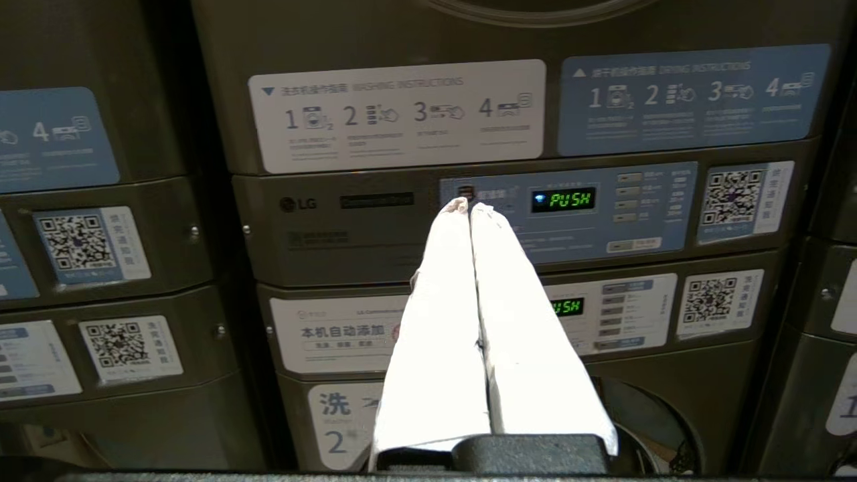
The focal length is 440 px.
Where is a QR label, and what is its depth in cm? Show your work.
Pixel: (129, 342)
Opposite edges: (89, 353), (174, 343)
Span in pixels = √((174 - 89)² + (353 - 343)²) = 86 px
Actual span ≈ 10.0 cm
Depth = focal length · actual span / span in pixels = 440 · 10.0 / 86 = 51.2 cm
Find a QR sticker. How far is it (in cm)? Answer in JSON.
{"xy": [733, 188], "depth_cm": 49.5}
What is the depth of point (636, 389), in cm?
59.7
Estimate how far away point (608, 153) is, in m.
0.464
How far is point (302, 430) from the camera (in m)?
0.591
